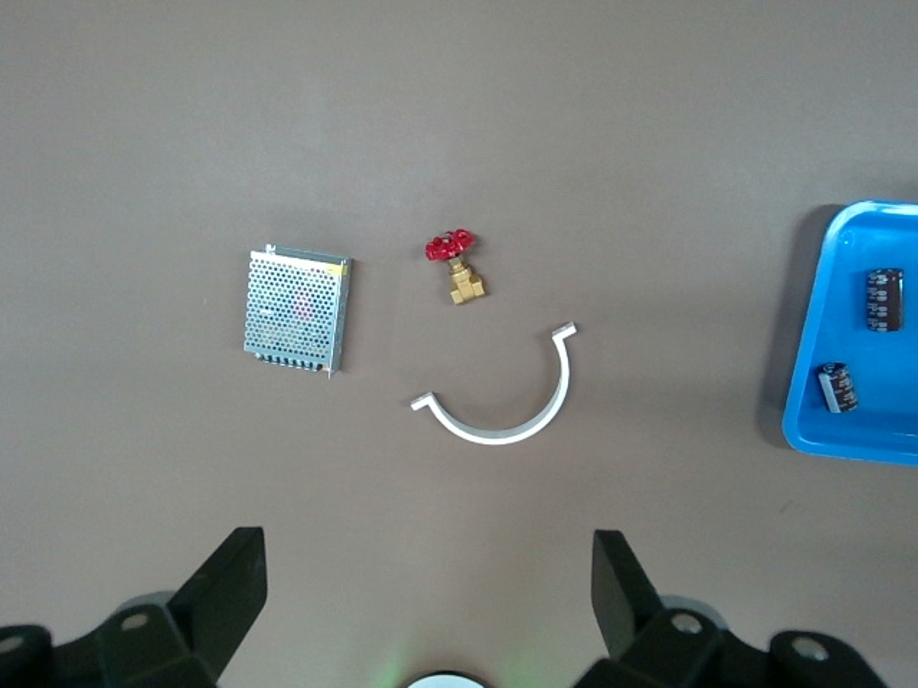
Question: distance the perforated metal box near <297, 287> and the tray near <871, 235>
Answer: roughly 59.8 cm

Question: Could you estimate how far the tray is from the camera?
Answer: Around 56.6 cm.

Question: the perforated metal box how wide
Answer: I'd say 10.6 cm.

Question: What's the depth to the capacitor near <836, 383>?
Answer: 57.2 cm, roughly.

